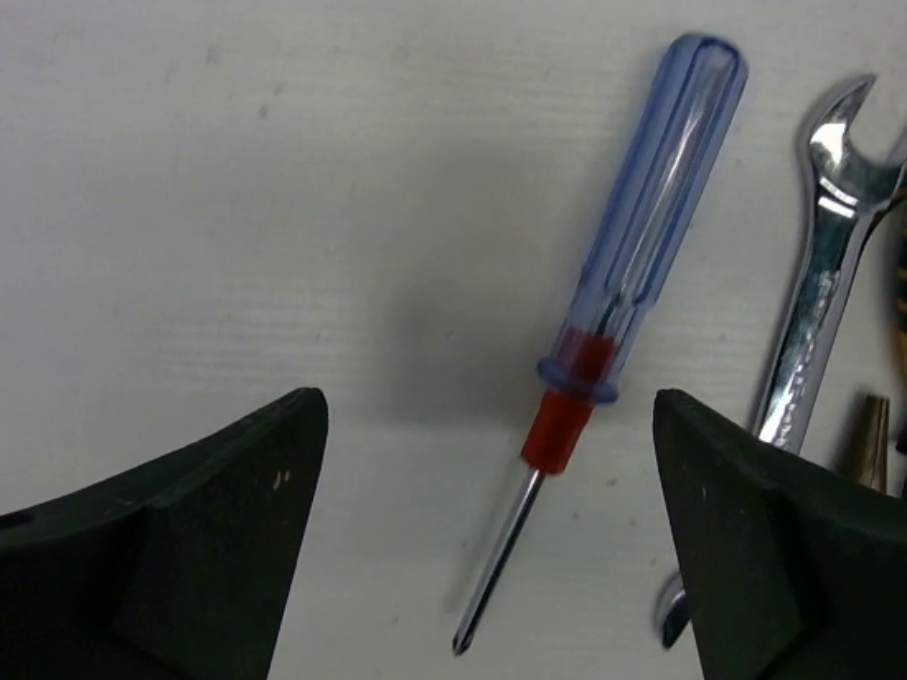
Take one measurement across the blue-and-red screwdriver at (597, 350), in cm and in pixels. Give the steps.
True size ≈ 1.9 cm
Edges: (558, 334), (625, 361)
Size in the image = √((625 − 558)² + (361 − 334)²) = 72 px
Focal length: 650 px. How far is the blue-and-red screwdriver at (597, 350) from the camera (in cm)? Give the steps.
Distance = focal length × true size / size in the image = 650 × 1.9 / 72 = 17.2 cm
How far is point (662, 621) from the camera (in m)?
0.21
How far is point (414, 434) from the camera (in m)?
0.19
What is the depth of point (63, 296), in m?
0.18
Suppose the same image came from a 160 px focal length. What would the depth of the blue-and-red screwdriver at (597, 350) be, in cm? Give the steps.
Distance = focal length × true size / size in the image = 160 × 1.9 / 72 = 4.2 cm
